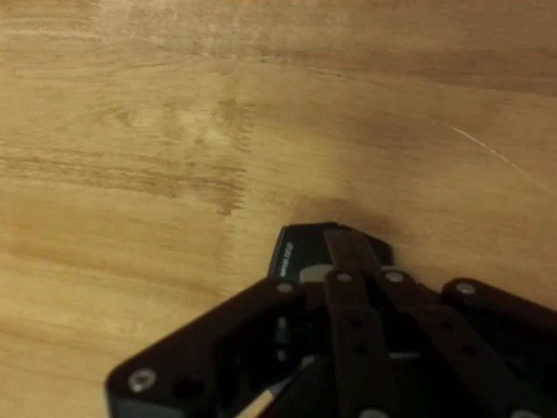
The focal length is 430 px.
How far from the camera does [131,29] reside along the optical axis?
208 mm

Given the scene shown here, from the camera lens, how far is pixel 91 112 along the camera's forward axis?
217 mm

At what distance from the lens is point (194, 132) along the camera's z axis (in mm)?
214

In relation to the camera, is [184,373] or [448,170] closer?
[184,373]

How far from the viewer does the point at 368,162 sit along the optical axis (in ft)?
0.685

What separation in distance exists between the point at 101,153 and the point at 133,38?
6.0 centimetres

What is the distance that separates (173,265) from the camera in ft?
0.746

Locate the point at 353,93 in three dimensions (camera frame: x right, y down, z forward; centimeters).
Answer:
(3.6, -5.5, 20.4)

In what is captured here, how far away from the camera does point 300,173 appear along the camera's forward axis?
21.3 cm

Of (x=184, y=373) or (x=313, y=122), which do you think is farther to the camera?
(x=313, y=122)

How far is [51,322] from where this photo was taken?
0.788ft

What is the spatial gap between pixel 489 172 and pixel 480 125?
0.89 inches

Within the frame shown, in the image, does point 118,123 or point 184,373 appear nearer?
point 184,373

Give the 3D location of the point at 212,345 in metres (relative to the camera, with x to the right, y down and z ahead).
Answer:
(-0.015, 0.031, 0.095)

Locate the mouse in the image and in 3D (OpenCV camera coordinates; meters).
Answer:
[303,247], at (0.011, 0.017, 0.191)

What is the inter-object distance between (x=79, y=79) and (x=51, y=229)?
0.083 metres

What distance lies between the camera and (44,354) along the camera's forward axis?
0.244 metres

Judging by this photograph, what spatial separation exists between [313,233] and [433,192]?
64mm
